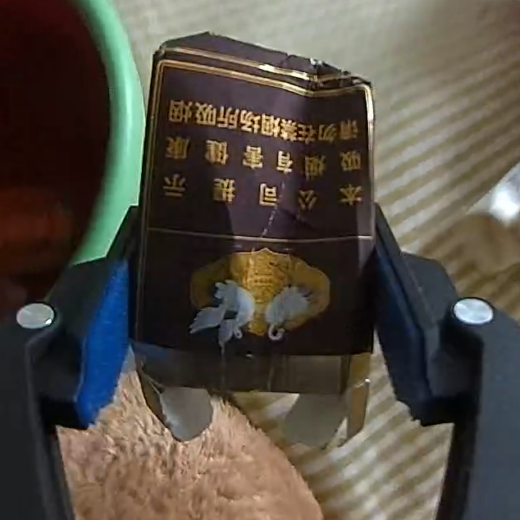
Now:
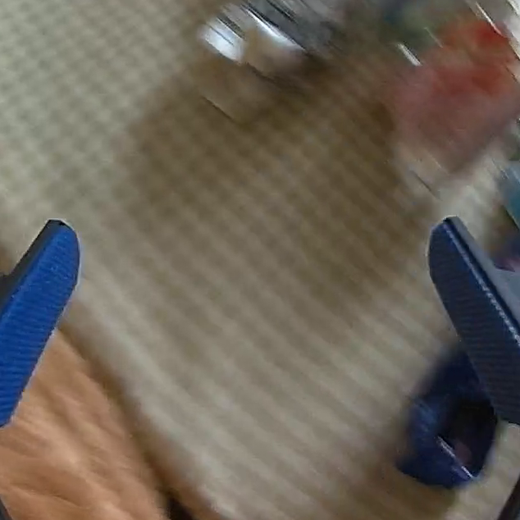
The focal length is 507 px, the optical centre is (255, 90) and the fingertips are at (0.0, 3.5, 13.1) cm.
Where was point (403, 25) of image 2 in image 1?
out of view
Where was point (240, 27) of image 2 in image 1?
[519, 187]
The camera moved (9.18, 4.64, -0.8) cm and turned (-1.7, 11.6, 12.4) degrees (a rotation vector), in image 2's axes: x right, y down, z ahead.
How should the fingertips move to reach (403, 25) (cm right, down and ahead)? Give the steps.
Match in image 1: out of view, so can't triangulate
Depth by eye ≈ 25.1 cm
Right of the camera ≈ 7.6 cm
Down from the camera ≈ -3.3 cm
From the fingertips = (right, down, depth) − fingertips = (7.6, -3.3, 25.1) − (0.0, 3.5, 13.1) = (7.6, -6.8, 12.0) cm
Between the fingers? no
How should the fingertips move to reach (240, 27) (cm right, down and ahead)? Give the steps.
Match in image 1: (519, 187)
Lens distortion: too large to triangulate
Depth by eye ≈ 24.4 cm
Right of the camera = (x − centre x) × depth / focal length = (240 − 255) × 24.4 / 507 = -0.7 cm
Down from the camera = (y − centre y) × depth / focal length = (27 − 90) × 24.4 / 507 = -3.0 cm
From the fingertips = (right, down, depth) − fingertips = (-0.7, -3.0, 24.4) − (0.0, 3.5, 13.1) = (-0.7, -6.5, 11.3) cm
Between the fingers? no
